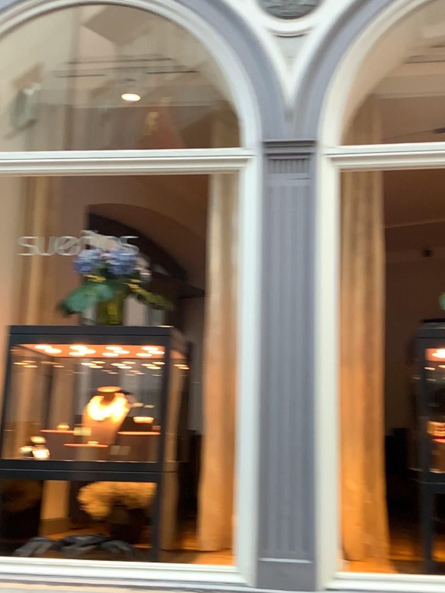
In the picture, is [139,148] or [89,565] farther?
[139,148]

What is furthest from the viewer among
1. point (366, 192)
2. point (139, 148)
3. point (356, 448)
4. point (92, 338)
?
point (139, 148)

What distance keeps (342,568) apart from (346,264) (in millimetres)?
1394

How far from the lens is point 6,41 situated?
3950 mm

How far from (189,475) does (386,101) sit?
2648mm

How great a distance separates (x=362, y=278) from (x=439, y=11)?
1446 mm

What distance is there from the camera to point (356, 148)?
3428 millimetres

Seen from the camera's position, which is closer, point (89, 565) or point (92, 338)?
point (89, 565)

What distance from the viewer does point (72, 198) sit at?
4.71 metres

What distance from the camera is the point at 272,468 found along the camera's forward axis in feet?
10.5

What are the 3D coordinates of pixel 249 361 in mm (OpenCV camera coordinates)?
(125, 304, 3269)

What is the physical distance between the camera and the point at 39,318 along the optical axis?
14.5 ft

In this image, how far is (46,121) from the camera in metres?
4.54

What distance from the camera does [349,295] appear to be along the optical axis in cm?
333

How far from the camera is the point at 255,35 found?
144 inches

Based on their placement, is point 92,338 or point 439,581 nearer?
point 439,581

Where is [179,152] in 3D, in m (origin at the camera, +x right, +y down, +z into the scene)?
(-0.22, -0.74, 3.64)

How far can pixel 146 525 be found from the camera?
426 cm

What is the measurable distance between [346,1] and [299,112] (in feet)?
2.07

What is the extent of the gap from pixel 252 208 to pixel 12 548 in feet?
7.39

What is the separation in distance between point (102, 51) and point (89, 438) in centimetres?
223

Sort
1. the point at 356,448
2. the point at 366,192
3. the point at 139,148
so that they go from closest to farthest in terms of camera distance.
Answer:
the point at 356,448
the point at 366,192
the point at 139,148

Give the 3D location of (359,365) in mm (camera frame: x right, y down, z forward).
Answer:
(637, 319, 3250)
